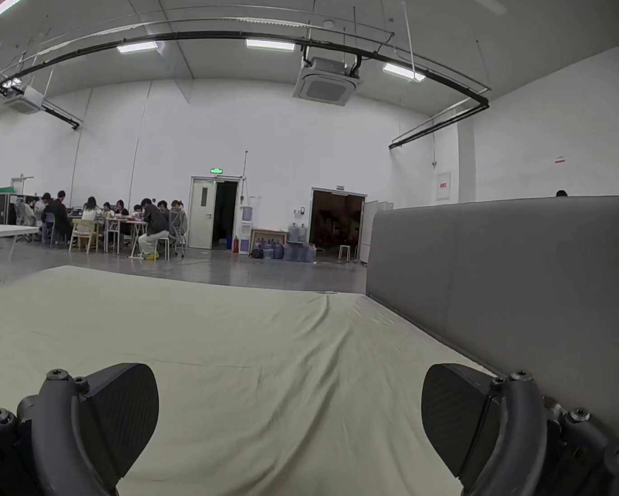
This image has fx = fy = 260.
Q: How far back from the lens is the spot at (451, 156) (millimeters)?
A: Approx. 7122 mm
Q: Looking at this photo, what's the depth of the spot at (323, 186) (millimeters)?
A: Approx. 7396 mm
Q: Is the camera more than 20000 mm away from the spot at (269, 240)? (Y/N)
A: N
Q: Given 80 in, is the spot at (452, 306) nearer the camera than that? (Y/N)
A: Y
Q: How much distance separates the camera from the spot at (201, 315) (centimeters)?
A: Approx. 89.5 cm
